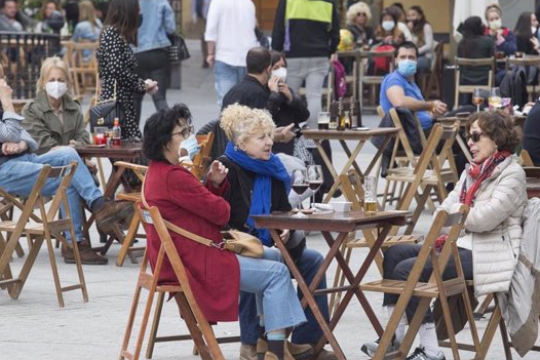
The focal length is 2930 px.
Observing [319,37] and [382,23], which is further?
[382,23]

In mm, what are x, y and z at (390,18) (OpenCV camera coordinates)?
(1680, -2245, 40730)

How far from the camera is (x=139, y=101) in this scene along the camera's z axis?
26417 millimetres

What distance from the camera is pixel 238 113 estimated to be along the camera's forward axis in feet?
45.2

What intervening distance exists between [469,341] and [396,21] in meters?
26.2

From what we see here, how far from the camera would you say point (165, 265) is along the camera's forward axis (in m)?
13.2

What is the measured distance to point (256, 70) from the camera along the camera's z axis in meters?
20.9

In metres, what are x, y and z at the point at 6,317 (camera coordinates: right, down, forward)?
(-1.46, 0.76, 16.20)

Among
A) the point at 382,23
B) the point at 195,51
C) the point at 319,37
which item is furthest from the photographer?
the point at 195,51

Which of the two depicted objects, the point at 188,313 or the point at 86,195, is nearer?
the point at 188,313

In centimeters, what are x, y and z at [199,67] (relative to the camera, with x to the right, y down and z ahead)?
(-118, -189, 4901)

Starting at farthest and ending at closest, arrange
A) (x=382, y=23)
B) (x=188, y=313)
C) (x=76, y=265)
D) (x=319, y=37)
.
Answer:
(x=382, y=23) → (x=319, y=37) → (x=76, y=265) → (x=188, y=313)

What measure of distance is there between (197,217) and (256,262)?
33 centimetres

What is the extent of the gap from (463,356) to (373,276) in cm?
451

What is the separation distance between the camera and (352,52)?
1470 inches

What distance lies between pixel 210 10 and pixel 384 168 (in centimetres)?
701

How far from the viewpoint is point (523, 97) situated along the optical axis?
2454cm

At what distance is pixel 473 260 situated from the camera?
1355 cm

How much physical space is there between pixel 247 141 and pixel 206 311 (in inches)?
38.9

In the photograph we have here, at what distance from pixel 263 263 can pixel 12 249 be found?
13.0ft

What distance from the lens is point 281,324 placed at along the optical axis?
13.1m

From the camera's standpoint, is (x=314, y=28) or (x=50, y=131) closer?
(x=50, y=131)

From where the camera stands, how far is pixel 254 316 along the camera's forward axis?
1372 cm
